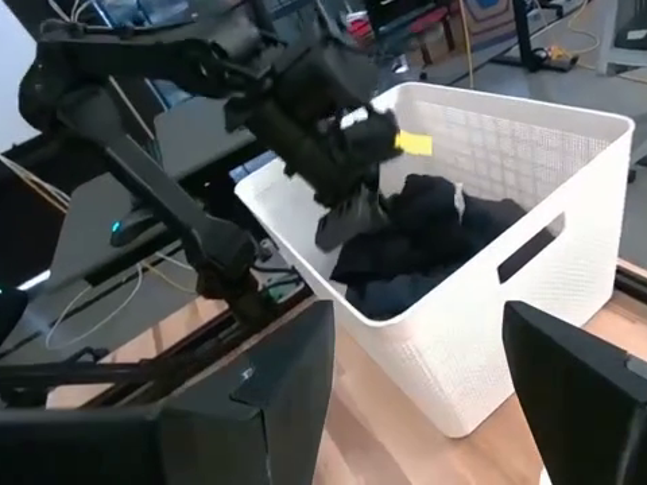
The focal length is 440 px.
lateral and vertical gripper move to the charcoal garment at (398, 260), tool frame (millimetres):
right 3 / down 125
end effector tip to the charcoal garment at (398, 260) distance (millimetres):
360
